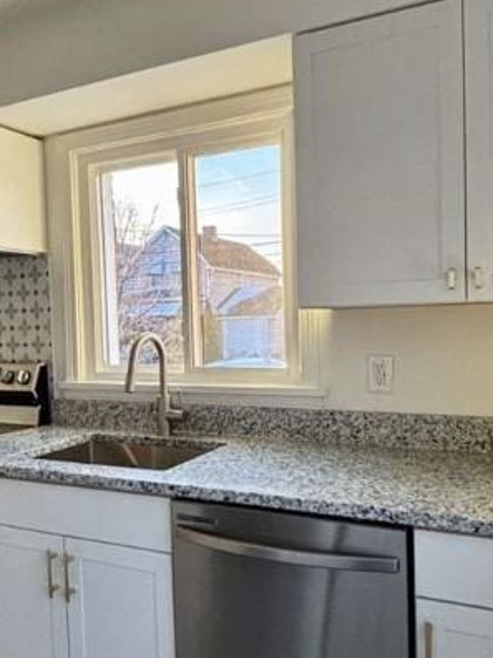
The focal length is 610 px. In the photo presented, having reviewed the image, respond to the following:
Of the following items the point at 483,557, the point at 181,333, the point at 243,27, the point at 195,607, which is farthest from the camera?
the point at 181,333

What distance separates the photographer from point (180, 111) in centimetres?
232

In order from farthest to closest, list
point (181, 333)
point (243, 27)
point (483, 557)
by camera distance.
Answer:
point (181, 333), point (243, 27), point (483, 557)

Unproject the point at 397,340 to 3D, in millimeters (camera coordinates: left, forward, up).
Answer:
(-470, 1892, -41)

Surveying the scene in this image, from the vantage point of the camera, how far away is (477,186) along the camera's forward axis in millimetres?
1493

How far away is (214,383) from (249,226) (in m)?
0.59

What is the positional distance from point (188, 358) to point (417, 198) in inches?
43.5

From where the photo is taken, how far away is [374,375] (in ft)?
6.33

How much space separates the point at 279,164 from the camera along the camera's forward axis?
2.16m

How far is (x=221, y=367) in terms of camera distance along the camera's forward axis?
7.47 ft

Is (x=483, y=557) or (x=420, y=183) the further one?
(x=420, y=183)

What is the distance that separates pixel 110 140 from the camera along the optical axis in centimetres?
247

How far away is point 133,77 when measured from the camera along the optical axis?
1.99m

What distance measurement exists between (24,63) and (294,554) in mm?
1850

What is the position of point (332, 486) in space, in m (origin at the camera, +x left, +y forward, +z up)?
(-0.21, 1.44, -0.38)

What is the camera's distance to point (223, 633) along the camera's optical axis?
4.83 ft

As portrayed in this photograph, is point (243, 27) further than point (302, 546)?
Yes

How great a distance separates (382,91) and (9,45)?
137 centimetres

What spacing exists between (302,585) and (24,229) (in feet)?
5.87

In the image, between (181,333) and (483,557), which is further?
(181,333)

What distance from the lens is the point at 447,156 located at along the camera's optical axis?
153cm

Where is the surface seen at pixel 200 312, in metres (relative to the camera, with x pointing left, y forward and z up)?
(0.17, 2.32, 0.06)

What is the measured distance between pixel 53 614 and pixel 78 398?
93cm
